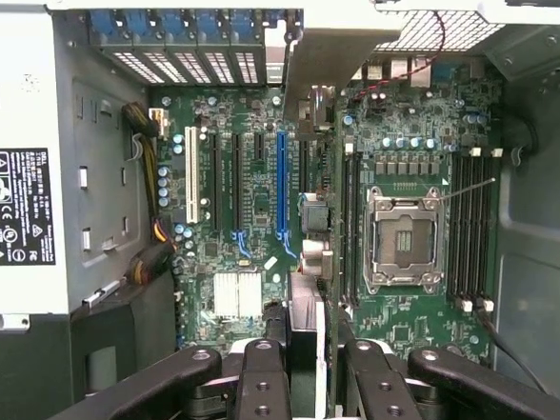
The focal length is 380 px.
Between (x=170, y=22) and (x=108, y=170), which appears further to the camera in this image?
(x=108, y=170)

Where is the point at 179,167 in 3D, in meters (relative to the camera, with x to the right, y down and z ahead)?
(-0.092, -0.039, 0.345)

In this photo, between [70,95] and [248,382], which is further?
[70,95]

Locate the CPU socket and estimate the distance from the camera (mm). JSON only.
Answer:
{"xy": [401, 238], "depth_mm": 355}

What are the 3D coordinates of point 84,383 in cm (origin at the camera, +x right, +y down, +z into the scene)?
(-11.7, 10.3, 22.3)

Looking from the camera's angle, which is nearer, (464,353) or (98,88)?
(98,88)

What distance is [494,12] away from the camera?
8.27 inches

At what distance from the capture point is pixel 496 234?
359mm

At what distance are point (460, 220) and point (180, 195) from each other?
0.27 metres

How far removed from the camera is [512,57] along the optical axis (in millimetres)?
273

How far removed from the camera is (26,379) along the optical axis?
213 millimetres

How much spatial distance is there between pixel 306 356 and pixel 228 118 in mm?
269

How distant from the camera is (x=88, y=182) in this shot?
0.775 ft

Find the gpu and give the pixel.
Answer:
(310, 118)

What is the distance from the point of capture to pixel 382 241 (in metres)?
0.35

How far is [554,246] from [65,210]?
0.34 meters

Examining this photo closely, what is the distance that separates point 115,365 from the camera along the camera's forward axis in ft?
0.79

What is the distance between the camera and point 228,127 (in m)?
0.34

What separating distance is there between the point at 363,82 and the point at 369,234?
14.0cm
